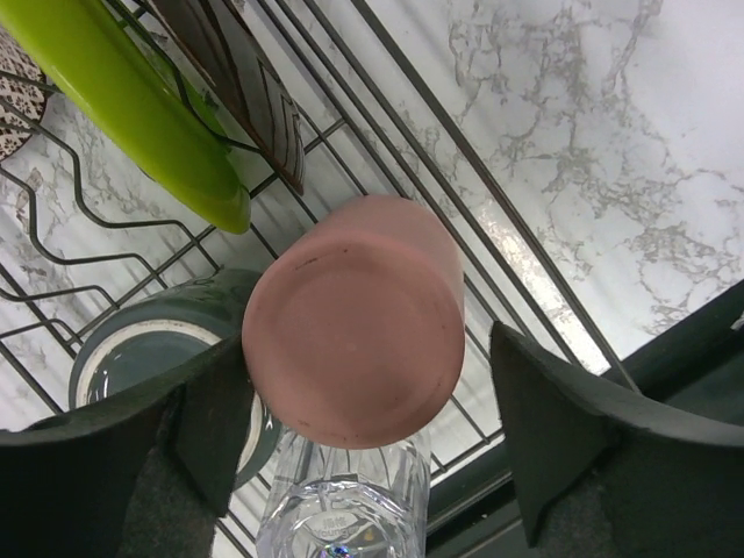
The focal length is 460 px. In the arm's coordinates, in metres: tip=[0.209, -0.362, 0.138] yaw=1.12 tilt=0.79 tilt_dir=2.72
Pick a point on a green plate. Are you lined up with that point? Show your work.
Green plate: at (73, 37)
Where the gripper would land if lowered straight down: (373, 337)
Offset right in the picture ~ -0.080 m
Offset up in the picture ~ 0.088 m
Picture right, in the arm's axes = (cos(yaw), sin(yaw)) = (cos(1.12), sin(1.12)) = (0.436, 0.900)
Picture up, in the arm's axes = (-sin(yaw), cos(yaw)) = (-0.900, 0.436)
Move = offset right * picture right + offset up * picture up = -0.080 * (0.436, 0.900) + 0.088 * (-0.900, 0.436) = (-0.114, -0.034) m
Goal = tip + move = (0.209, -0.362) + (-0.114, -0.034) = (0.095, -0.396) m
Length of the move = sqrt((-0.114)**2 + (-0.034)**2) = 0.119 m
Lined up (within 0.02 m)? 0.119 >= 0.02, so no
